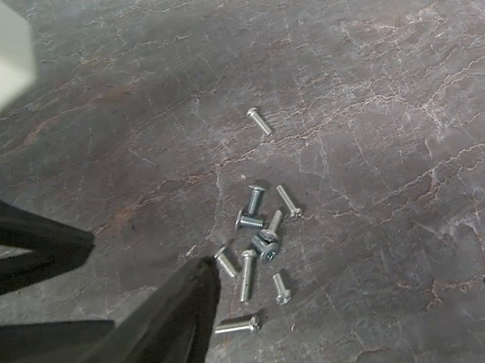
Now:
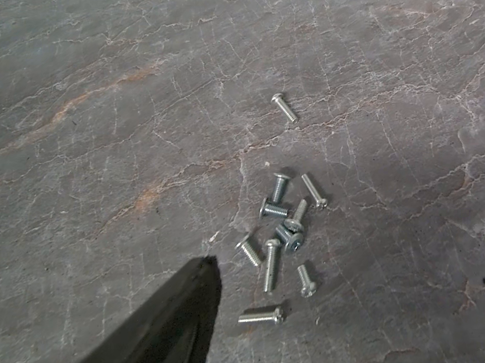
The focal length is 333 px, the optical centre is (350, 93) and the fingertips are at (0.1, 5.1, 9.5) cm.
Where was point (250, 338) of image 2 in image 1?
[227, 348]
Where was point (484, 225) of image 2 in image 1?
[450, 227]
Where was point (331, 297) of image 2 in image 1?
[305, 303]
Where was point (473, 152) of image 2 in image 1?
[439, 158]
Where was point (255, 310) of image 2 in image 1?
[232, 321]
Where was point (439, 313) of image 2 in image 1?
[408, 312]
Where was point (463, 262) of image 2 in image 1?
[430, 262]
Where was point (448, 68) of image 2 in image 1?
[415, 78]
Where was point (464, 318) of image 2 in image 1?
[432, 315]
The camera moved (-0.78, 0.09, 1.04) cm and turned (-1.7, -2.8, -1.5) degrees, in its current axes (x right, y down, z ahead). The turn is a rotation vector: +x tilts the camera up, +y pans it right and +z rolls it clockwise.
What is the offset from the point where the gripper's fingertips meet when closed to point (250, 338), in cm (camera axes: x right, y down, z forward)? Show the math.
In image 1: (227, 348)
Lens distortion: small, but non-square pixels can throw off triangulation
Estimated depth: about 16.4 cm
Right of the camera: about -4.9 cm
Down from the camera: about 11.3 cm
From the fingertips = (right, down, depth) - fingertips = (-4.9, 11.3, 16.4) - (0.1, 5.1, 9.5) = (-5.0, 6.2, 6.9) cm
Would closing now pinch that exact spot? no
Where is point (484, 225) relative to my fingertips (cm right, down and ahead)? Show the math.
In image 1: (450, 227)
Lens distortion: small
Without the rotation = (450, 227) rotated by (1.7, 2.8, 1.5) degrees = (463, 220)
Shift in x = 463 - 484 = -21 px
Pixels from centre = 463 - 350 = 113 px
Depth = (focal length * move right - pixels from centre * move ahead) / shift = (333 * (-0.78) - 113 * 1.04) / (-21) = (-259.74 - 117.52) / (-21) = -377.26 / (-21) = 18.0 cm
Right of the camera: about 7.3 cm
Down from the camera: about 6.7 cm
From the fingertips = (right, down, depth) - fingertips = (7.3, 6.7, 18.0) - (0.1, 5.1, 9.5) = (7.2, 1.6, 8.5) cm
Would closing now pinch that exact spot? no
